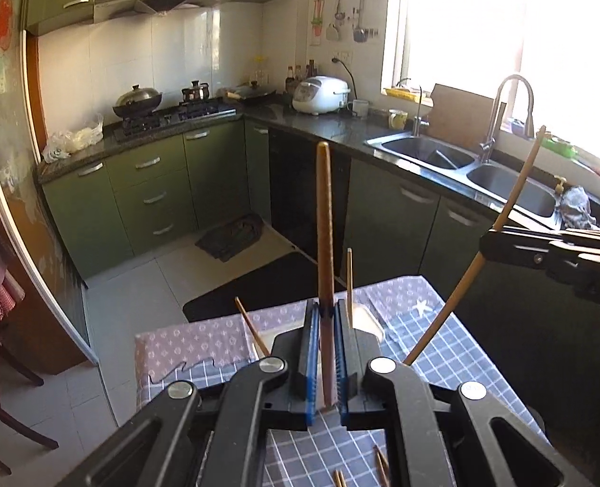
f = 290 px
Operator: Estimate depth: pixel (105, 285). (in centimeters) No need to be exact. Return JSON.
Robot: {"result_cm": 152}
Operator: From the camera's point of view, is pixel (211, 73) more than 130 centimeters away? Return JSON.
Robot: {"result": true}
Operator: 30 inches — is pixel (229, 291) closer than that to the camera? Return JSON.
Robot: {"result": false}
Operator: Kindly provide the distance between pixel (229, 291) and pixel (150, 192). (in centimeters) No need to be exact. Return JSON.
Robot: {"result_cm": 72}
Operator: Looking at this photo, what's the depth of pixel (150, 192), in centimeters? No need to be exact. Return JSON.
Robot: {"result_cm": 150}
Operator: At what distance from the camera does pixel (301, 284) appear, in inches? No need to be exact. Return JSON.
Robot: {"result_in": 61}
